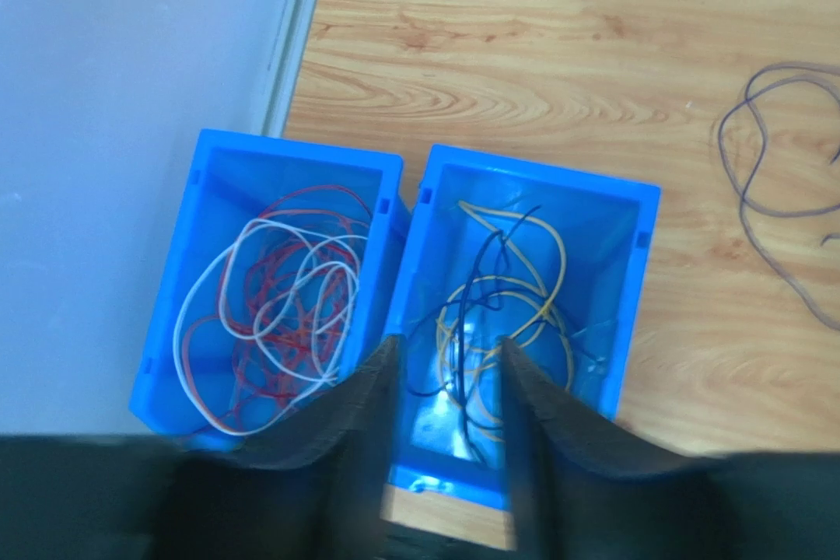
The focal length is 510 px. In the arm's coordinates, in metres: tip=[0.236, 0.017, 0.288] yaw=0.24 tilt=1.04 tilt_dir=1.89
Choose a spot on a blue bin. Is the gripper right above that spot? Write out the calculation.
Blue bin: at (595, 207)
Going straight down, the gripper lands at: (493, 362)
Error right in the picture ≈ 0.074 m
Error up in the picture ≈ 0.106 m
Picture right, in the arm's axes = (cos(yaw), sin(yaw)) = (cos(0.24), sin(0.24)) = (0.971, 0.238)
Picture up, in the arm's axes = (-sin(yaw), cos(yaw)) = (-0.238, 0.971)
Move = error right × picture right + error up × picture up = 0.074 × (0.971, 0.238) + 0.106 × (-0.238, 0.971) = (0.047, 0.121) m
Goal = tip + move = (0.236, 0.017) + (0.047, 0.121) = (0.283, 0.138) m
Distance to move = √(0.047² + 0.121²) = 0.130 m
Lined up (within 0.02 m)? 0.130 ≥ 0.02, so no
